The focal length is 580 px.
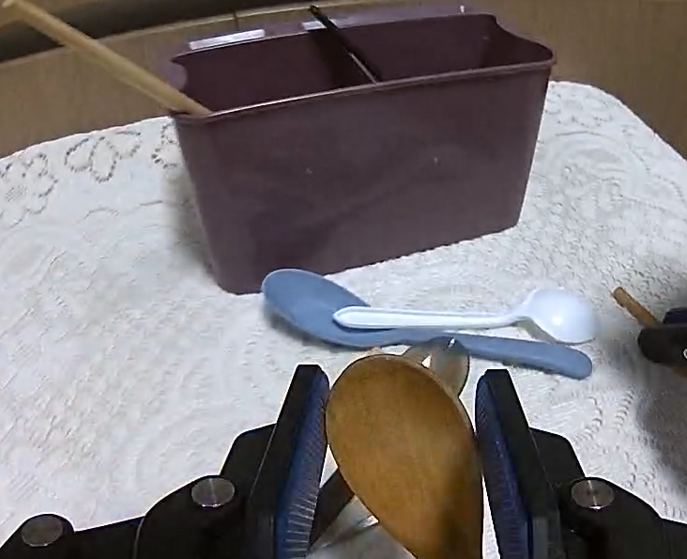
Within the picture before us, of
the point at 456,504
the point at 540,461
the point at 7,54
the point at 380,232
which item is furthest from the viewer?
the point at 7,54

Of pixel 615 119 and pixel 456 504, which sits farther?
pixel 615 119

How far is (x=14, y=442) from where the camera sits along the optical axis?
228 mm

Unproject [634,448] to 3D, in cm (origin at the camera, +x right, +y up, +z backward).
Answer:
(12.2, -7.5, -21.6)

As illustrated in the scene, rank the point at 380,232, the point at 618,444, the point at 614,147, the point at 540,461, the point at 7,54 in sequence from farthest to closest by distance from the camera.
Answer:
the point at 614,147 → the point at 7,54 → the point at 380,232 → the point at 618,444 → the point at 540,461

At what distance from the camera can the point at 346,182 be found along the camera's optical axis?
264mm

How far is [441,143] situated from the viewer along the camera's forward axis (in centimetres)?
26.5

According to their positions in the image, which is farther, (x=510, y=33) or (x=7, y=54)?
(x=7, y=54)

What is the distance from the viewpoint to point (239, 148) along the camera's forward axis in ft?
0.778

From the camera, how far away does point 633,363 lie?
0.816ft

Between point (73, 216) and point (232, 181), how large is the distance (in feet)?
0.514

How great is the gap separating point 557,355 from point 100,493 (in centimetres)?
20.8

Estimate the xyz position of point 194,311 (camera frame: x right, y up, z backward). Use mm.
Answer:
(-75, -17, -284)

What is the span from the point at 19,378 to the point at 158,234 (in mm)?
119

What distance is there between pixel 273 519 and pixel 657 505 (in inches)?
7.35

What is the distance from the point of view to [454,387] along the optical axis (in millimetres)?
245

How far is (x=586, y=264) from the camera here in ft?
0.977

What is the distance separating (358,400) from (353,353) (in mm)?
134

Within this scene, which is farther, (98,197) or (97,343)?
(98,197)

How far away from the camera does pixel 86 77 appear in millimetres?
357

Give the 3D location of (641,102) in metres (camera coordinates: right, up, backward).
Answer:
(0.285, 0.167, -0.483)

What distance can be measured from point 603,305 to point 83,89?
360 millimetres

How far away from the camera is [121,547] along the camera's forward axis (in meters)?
0.078
